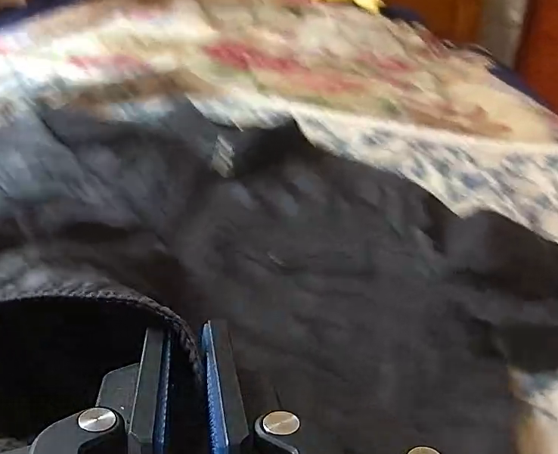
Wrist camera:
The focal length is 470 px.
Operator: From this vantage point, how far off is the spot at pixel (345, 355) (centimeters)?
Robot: 29 cm
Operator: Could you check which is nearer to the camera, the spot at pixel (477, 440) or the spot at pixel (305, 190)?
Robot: the spot at pixel (477, 440)
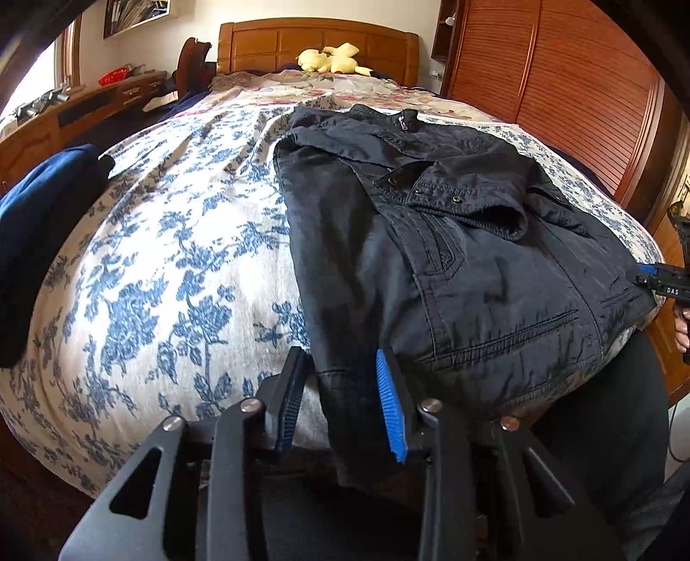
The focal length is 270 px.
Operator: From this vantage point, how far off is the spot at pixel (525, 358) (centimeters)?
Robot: 13 cm
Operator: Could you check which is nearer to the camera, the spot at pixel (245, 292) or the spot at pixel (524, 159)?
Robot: the spot at pixel (245, 292)
